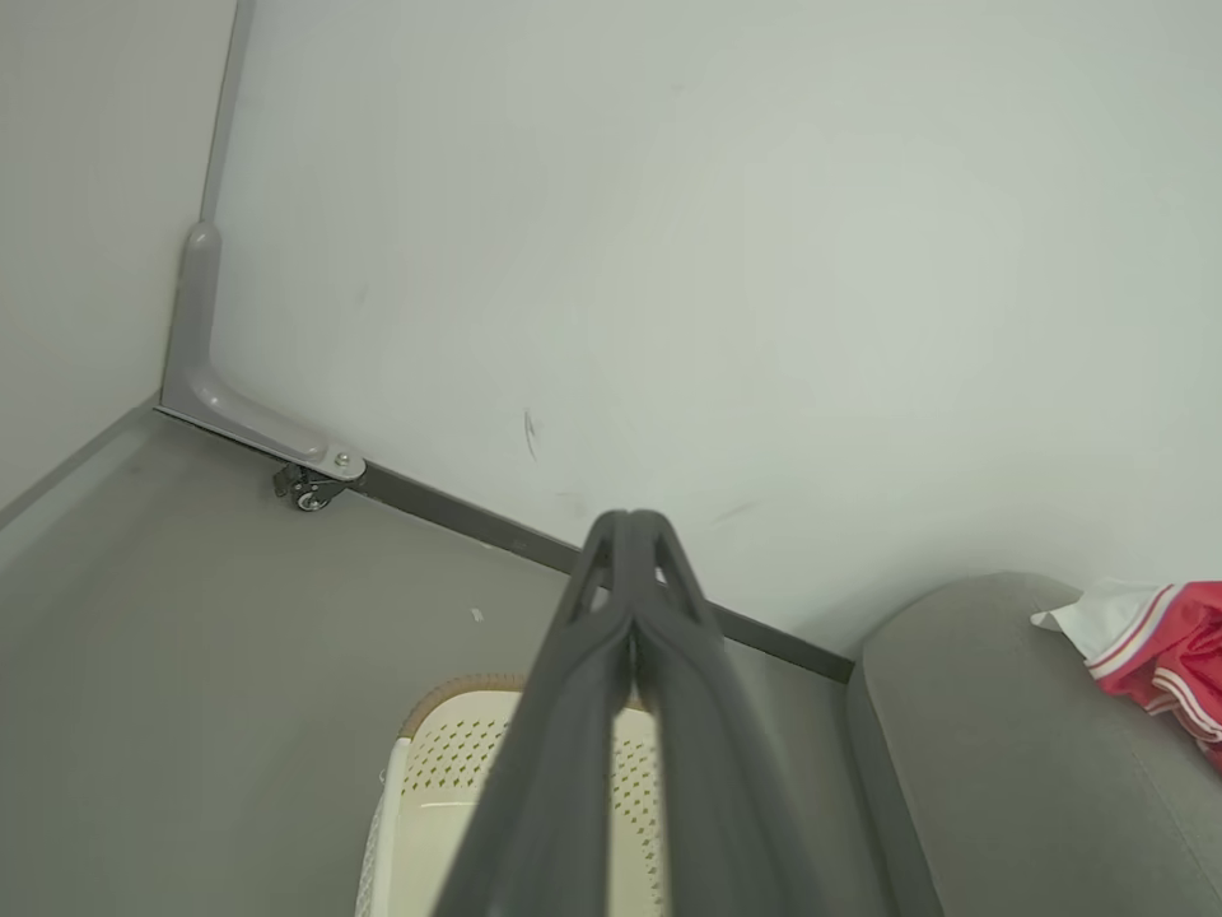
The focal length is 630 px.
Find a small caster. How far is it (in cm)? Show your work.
Pixel: (306, 488)
Edges: (273, 478), (331, 499)
Span in the image = sqrt((331 - 273)^2 + (499 - 478)^2) = 62 px
Actual span ≈ 6.1 cm
Depth = focal length * actual span / span in the image = 630 * 6.1 / 62 = 62.0 cm
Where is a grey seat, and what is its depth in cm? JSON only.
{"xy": [1053, 806], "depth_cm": 52.4}
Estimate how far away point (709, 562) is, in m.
0.782
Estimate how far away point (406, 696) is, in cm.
55.5
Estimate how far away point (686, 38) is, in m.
0.464
